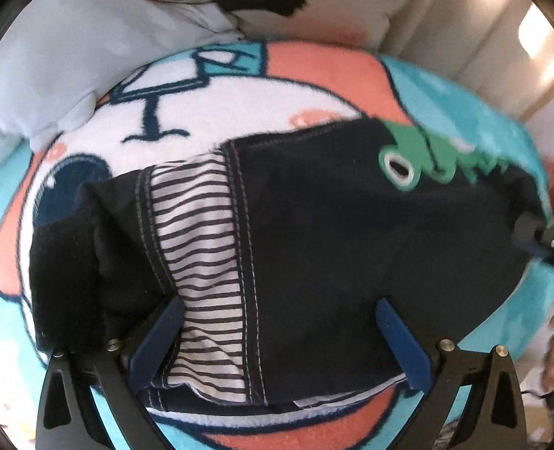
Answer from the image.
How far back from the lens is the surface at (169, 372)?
Around 8.3 cm.
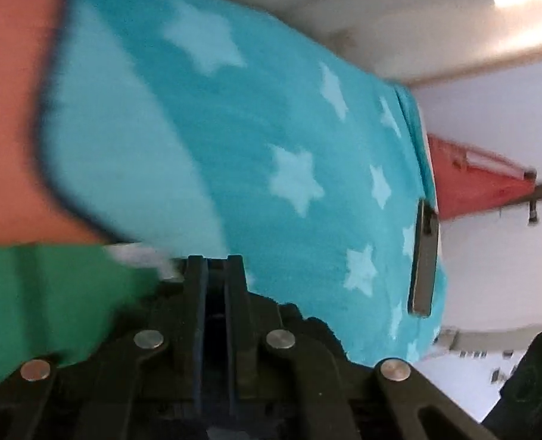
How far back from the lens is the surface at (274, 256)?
Around 23.3 cm.
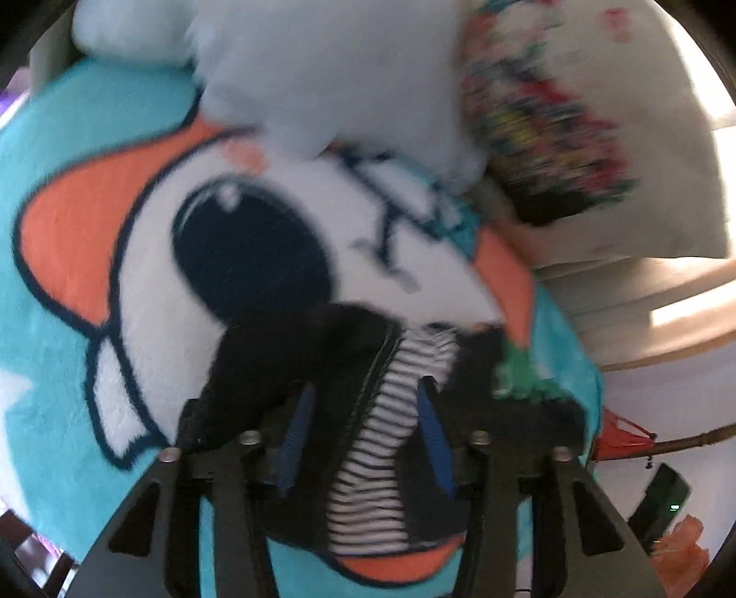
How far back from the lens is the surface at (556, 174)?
Around 17.1 cm.
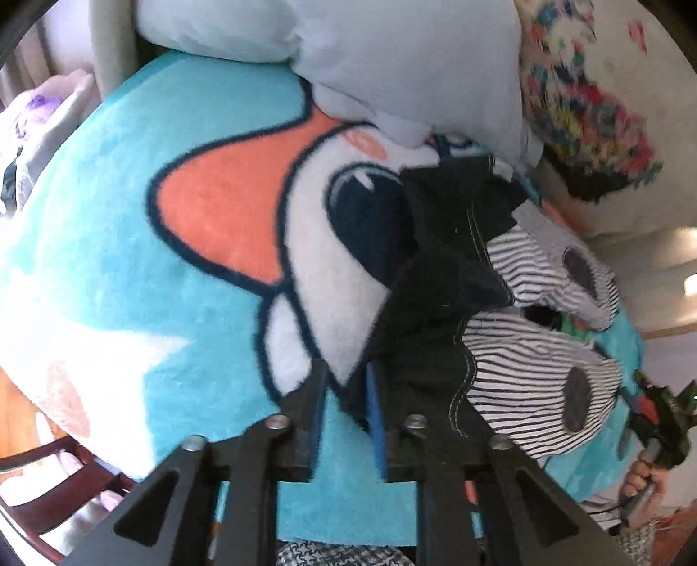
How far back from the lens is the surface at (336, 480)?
Around 13.5 cm.
